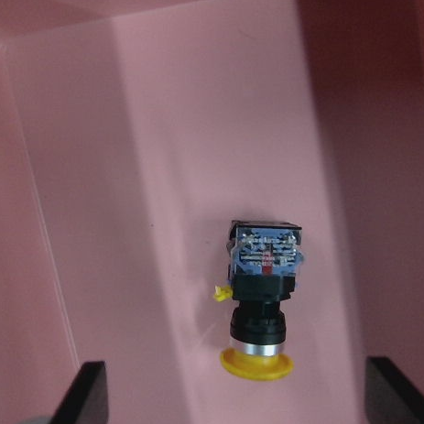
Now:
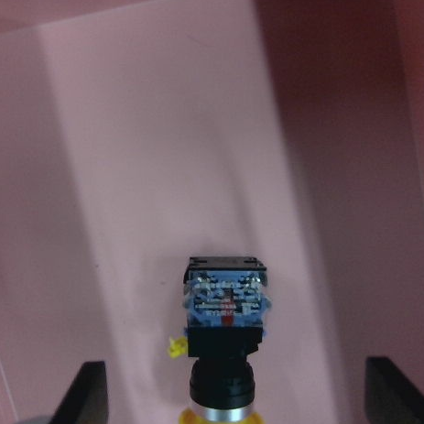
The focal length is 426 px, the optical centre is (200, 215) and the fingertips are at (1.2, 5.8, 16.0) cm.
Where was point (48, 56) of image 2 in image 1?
[120, 44]
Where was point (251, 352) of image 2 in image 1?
[285, 298]
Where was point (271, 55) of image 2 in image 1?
[309, 48]
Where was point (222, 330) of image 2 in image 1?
[262, 278]
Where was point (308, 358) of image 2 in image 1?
[330, 310]
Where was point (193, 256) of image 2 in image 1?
[235, 219]
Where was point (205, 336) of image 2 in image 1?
[247, 283]
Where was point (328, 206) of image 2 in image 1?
[352, 180]
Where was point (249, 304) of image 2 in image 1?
[286, 257]
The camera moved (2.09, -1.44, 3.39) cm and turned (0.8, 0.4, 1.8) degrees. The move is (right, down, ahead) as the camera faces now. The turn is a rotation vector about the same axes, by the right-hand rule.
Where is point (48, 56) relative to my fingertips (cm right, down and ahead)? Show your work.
In image 1: (120, 44)
Lens distortion: small
Corrected for the turn = (120, 44) rotated by (-0.8, -0.4, -1.8) degrees = (112, 53)
Shift in x = 112 - 48 = 64 px
Pixels from centre = 112 - 200 = -88 px
Depth = (focal length · move right - pixels from centre · move ahead) / shift = (426 · 2.09 - (-88) · 3.39) / 64 = (890.34 - (-298.32)) / 64 = 1188.66 / 64 = 18.6 cm
Right of the camera = (x - centre x) · depth / focal length = (48 - 200) · 18.6 / 426 = -6.6 cm
Down from the camera = (y - centre y) · depth / focal length = (56 - 215) · 18.6 / 426 = -6.9 cm
From the fingertips = (right, down, depth) - fingertips = (-6.6, -6.9, 18.6) - (1.2, 5.8, 16.0) = (-7.8, -12.7, 2.6) cm
Between the fingers? no
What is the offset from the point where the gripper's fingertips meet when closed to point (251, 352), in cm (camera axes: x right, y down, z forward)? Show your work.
In image 1: (285, 298)
Lens distortion: small
Corrected for the turn = (285, 298) rotated by (-0.8, -0.4, -1.8) degrees = (285, 301)
Shift in y = 301 - 352 = -51 px
Pixels from centre = 301 - 215 = 86 px
Depth = (focal length · move down - pixels from centre · move ahead) / shift = (426 · (-1.44) - 86 · 3.39) / (-51) = (-613.44 - 291.54) / (-51) = -904.98 / (-51) = 17.7 cm
Right of the camera = (x - centre x) · depth / focal length = (251 - 200) · 17.7 / 426 = 2.1 cm
Down from the camera = (y - centre y) · depth / focal length = (352 - 215) · 17.7 / 426 = 5.7 cm
From the fingertips = (right, down, depth) - fingertips = (2.1, 5.7, 17.7) - (1.2, 5.8, 16.0) = (0.9, -0.1, 1.7) cm
Between the fingers? no
